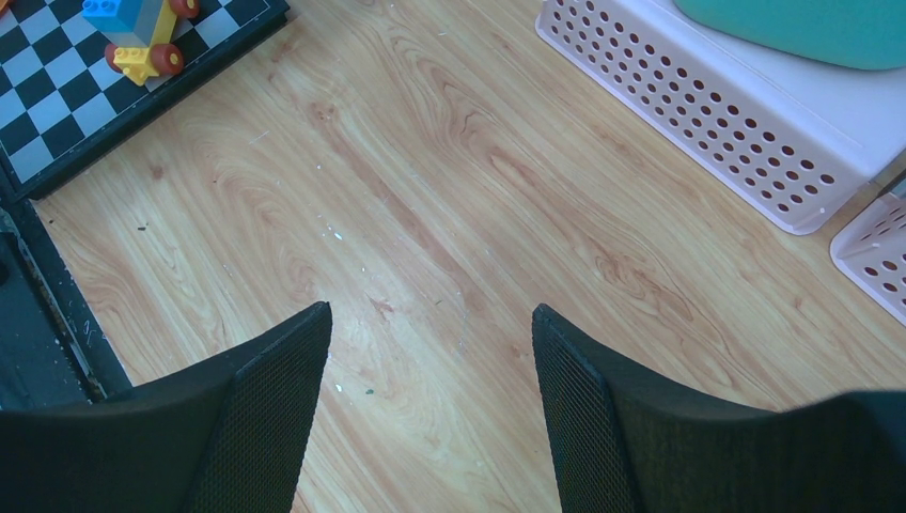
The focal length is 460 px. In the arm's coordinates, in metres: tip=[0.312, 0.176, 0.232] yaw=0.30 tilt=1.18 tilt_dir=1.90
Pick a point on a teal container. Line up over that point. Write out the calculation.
Teal container: pixel (844, 32)
Where the gripper would land: (466, 365)
Gap right in the picture ≈ 0.231 m
Gap up in the picture ≈ 0.180 m
Picture right, in the arm's axes = (cos(yaw), sin(yaw)) = (cos(0.30), sin(0.30)) = (0.955, 0.296)
Picture up, in the arm's axes = (-sin(yaw), cos(yaw)) = (-0.296, 0.955)
Move = gap right * picture right + gap up * picture up = 0.231 * (0.955, 0.296) + 0.180 * (-0.296, 0.955) = (0.167, 0.240) m
Target = tip + move = (0.312, 0.176) + (0.167, 0.240) = (0.479, 0.416) m
Distance to move = sqrt(0.167^2 + 0.240^2) = 0.292 m
Lined up before the move (within 0.02 m)? 0.292 >= 0.02, so no
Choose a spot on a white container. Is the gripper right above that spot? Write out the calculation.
White container: pixel (787, 122)
Where the gripper would land: (466, 365)
Gap right in the picture ≈ 0.213 m
Gap up in the picture ≈ 0.143 m
Picture right, in the arm's axes = (cos(yaw), sin(yaw)) = (cos(0.30), sin(0.30)) = (0.955, 0.296)
Picture up, in the arm's axes = (-sin(yaw), cos(yaw)) = (-0.296, 0.955)
Move = gap right * picture right + gap up * picture up = 0.213 * (0.955, 0.296) + 0.143 * (-0.296, 0.955) = (0.161, 0.200) m
Target = tip + move = (0.312, 0.176) + (0.161, 0.200) = (0.473, 0.376) m
Distance to move = sqrt(0.161^2 + 0.200^2) = 0.257 m
Lined up (within 0.02 m)? 0.257 >= 0.02, so no
